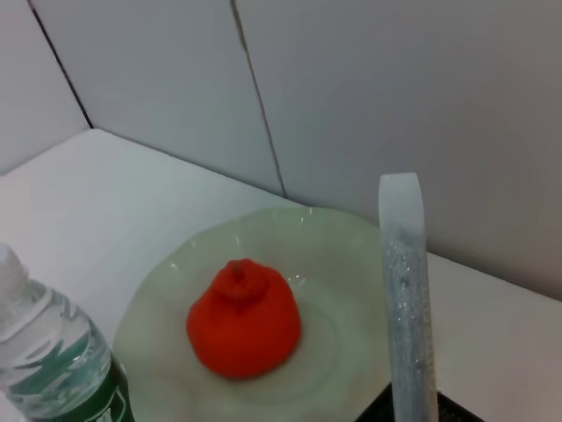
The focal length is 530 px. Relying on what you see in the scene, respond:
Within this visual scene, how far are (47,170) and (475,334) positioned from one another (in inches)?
23.36

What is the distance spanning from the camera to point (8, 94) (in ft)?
2.381

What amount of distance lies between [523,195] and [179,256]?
10.45 inches

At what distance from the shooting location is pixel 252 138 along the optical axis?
55.2 cm

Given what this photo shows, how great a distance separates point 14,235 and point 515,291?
529 mm

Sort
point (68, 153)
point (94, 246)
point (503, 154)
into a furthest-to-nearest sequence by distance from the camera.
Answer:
point (68, 153)
point (94, 246)
point (503, 154)

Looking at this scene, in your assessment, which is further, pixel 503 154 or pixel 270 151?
pixel 270 151

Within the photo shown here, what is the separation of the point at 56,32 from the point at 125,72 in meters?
0.142

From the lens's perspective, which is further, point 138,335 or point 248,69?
point 248,69

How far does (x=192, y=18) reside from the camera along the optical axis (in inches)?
19.71

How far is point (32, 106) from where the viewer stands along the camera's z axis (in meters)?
0.754

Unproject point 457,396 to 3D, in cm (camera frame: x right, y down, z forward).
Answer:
(11.1, 12.0, 35.0)

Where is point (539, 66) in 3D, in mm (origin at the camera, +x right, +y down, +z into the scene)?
(148, -85, 314)

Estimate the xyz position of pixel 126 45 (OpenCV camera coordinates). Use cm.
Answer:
(-18.2, -19.0, 61.0)

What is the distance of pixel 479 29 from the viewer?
1.066 ft

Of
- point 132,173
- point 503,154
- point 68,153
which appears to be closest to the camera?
point 503,154

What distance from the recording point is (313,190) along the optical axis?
0.533 metres

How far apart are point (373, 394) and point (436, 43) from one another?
0.232 meters

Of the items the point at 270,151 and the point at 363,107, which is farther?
the point at 270,151

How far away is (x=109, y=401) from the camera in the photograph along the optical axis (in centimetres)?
32.1

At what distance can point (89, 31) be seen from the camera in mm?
650

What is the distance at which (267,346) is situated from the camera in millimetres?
376

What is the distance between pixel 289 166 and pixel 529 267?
9.47 inches
